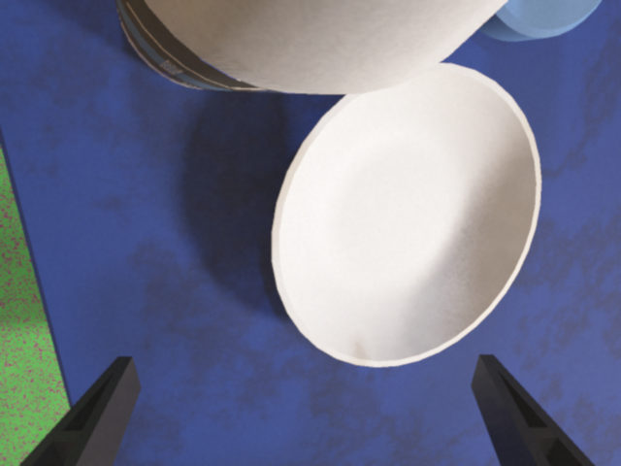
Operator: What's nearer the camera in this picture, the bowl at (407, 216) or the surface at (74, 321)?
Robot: The surface at (74, 321) is closer.
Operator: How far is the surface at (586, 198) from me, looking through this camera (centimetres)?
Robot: Close to 26.1 centimetres.
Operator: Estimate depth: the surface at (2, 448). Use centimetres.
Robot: Roughly 112.6 centimetres.
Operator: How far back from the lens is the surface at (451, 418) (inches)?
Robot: Roughly 10.9 inches from the viewpoint.
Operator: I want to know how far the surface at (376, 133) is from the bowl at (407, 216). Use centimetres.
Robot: Approximately 4.6 centimetres.
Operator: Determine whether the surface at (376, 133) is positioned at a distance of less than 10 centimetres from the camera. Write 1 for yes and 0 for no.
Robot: 0
